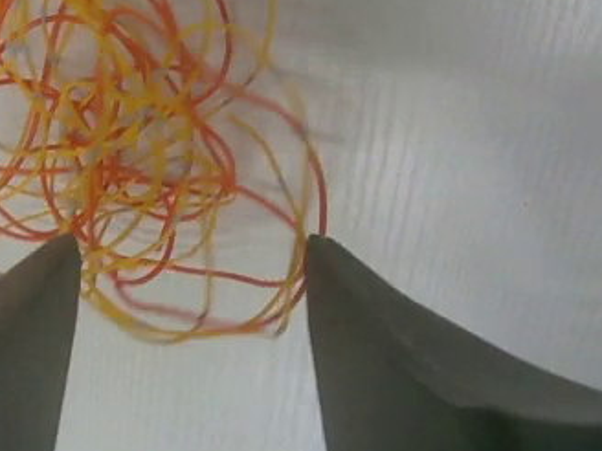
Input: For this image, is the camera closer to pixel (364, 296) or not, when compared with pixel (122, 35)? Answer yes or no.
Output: Yes.
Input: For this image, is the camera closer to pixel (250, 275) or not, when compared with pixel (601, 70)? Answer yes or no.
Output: No.
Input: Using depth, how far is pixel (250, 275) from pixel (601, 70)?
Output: 12.3 centimeters.
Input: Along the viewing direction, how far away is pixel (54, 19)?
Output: 21.6 centimeters.
